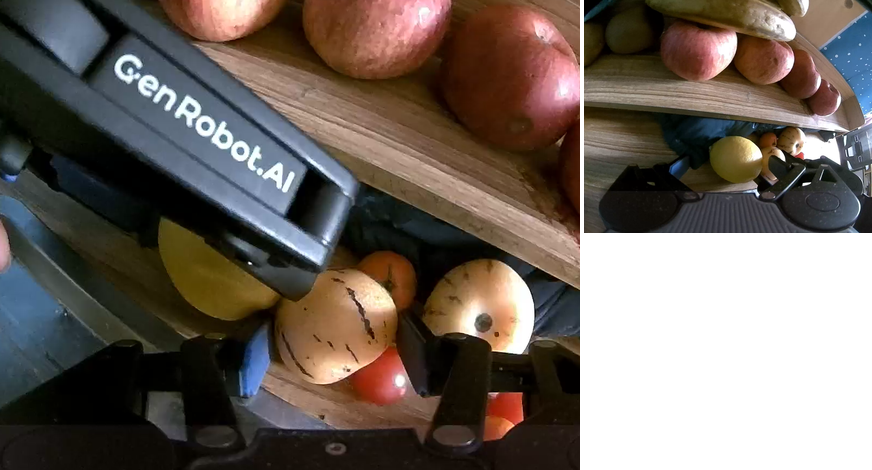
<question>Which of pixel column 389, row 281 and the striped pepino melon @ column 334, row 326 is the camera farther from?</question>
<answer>Probably pixel column 389, row 281.</answer>
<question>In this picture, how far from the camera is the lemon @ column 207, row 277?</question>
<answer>Around 14.5cm.</answer>
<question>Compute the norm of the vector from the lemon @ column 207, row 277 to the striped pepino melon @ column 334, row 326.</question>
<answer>Roughly 4.9cm.</answer>
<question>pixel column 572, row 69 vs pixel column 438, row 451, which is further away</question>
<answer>Pixel column 572, row 69 is the more distant one.</answer>
